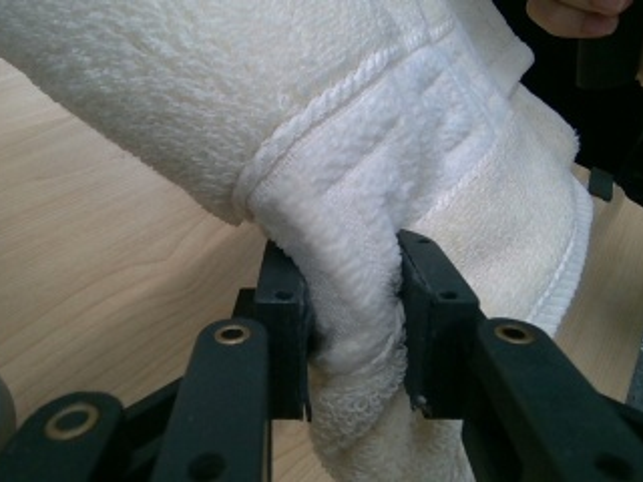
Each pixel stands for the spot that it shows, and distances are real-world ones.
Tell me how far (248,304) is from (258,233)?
20.1 cm

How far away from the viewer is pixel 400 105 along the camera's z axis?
96mm

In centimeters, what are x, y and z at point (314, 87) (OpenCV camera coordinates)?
(-0.1, -2.9, 8.3)

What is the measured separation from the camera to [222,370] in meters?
0.061

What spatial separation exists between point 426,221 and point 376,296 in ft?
0.106

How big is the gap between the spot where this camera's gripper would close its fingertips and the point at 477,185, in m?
0.047

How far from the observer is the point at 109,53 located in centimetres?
6.8

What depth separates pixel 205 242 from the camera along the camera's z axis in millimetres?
273

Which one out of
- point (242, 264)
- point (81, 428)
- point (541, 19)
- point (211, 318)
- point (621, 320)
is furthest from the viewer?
point (621, 320)

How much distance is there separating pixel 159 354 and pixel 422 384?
0.565ft

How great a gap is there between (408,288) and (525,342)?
25mm

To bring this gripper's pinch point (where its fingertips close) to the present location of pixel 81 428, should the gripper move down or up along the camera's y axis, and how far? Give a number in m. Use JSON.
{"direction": "down", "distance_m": 0.016}

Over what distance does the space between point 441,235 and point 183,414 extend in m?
0.080

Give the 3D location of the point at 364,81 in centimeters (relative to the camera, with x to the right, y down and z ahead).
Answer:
(0.9, -3.2, 8.9)

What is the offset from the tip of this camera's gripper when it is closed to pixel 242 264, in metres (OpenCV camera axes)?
(-0.054, 0.007, 0.153)

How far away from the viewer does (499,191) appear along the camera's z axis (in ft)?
0.429

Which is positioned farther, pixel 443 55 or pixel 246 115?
pixel 443 55

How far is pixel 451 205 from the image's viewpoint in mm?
118

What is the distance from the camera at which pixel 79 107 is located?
7.2 cm

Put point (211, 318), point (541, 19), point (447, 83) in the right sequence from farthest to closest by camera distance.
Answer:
point (211, 318), point (541, 19), point (447, 83)

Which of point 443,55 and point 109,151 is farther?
point 109,151

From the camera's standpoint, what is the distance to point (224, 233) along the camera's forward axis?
0.918 ft

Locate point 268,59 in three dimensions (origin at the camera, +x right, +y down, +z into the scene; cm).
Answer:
(-1.0, -3.3, 7.8)

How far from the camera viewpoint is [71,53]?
0.221 feet

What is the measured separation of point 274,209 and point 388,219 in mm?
27

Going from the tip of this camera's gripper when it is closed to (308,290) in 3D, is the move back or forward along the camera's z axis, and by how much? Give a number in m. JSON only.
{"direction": "back", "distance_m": 0.025}

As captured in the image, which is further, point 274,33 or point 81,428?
point 274,33
